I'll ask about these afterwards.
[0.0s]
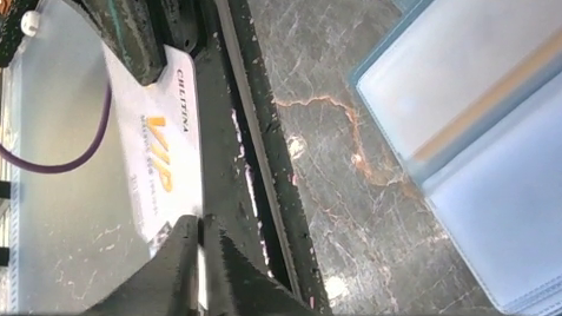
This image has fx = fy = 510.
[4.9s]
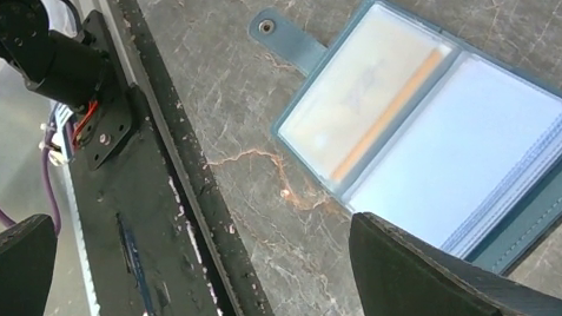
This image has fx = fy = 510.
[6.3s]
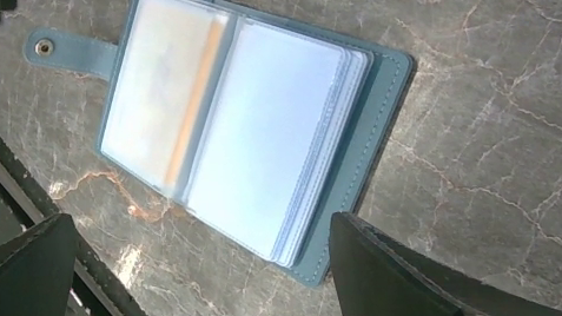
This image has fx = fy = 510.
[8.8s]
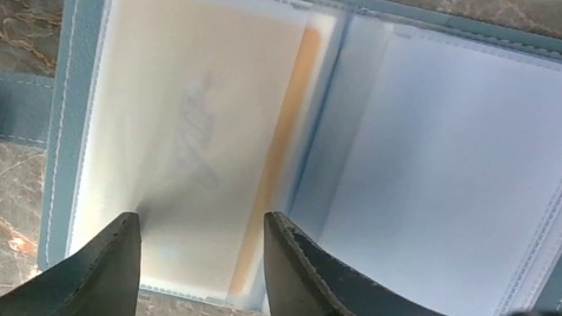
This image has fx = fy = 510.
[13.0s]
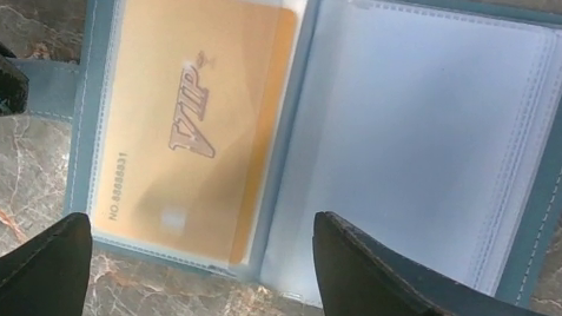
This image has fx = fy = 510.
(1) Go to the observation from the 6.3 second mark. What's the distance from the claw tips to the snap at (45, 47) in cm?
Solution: 18
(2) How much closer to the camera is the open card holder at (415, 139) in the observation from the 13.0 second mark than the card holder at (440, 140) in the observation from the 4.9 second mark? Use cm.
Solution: 9
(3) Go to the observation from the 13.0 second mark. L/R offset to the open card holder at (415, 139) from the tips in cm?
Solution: 6 to the right
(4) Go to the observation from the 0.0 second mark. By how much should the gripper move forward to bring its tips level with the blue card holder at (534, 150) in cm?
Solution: 4
